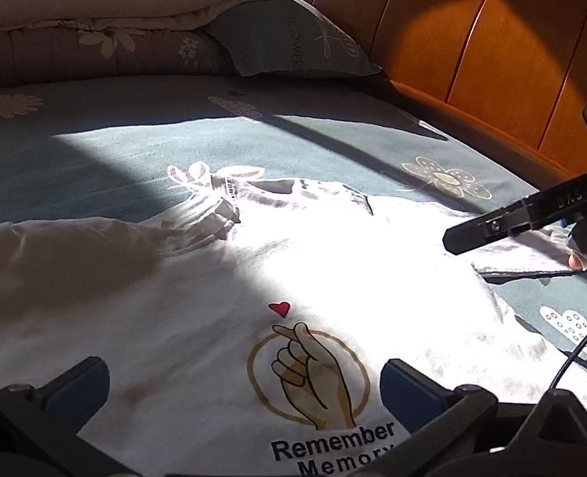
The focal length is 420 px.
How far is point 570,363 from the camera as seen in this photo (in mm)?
321

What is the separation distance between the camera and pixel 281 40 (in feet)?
2.819

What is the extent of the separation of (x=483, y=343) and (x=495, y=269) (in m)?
0.136

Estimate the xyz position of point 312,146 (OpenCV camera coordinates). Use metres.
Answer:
(0.029, -0.134, 0.599)

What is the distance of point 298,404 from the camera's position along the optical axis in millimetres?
227

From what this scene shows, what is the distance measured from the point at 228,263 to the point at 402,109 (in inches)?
33.47

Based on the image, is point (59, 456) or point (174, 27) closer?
point (59, 456)

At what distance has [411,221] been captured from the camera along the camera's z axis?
18.48 inches

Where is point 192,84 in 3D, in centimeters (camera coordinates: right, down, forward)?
(-19.2, -30.5, 76.1)

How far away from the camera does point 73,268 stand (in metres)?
0.252

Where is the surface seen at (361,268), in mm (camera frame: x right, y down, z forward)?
(60, 25, 359)

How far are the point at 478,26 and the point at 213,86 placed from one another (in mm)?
655

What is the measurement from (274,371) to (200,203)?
0.661 feet

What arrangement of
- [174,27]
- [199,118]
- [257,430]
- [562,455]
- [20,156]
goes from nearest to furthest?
[562,455] < [257,430] < [20,156] < [199,118] < [174,27]

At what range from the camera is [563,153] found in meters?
0.760

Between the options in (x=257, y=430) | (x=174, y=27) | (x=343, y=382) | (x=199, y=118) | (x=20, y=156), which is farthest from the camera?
(x=174, y=27)

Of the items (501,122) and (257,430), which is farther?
(501,122)

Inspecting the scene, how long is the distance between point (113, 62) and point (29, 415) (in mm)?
809

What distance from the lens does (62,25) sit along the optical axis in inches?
25.08

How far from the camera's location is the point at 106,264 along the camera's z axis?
0.881 feet

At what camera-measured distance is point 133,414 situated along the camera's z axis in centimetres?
18.9

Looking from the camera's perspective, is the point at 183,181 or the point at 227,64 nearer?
the point at 183,181

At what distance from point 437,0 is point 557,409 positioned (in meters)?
1.105
